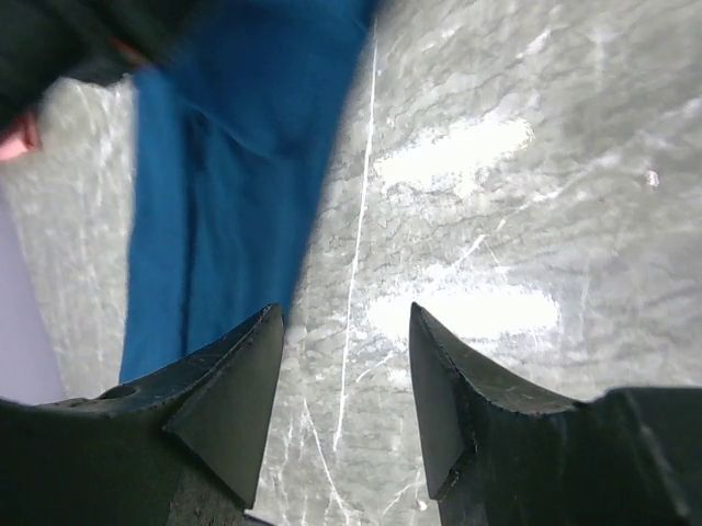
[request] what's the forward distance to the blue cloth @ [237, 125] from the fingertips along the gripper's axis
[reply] Looks like 8.0 in.
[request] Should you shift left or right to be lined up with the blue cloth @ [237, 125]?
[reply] Left for the blue cloth @ [237, 125].
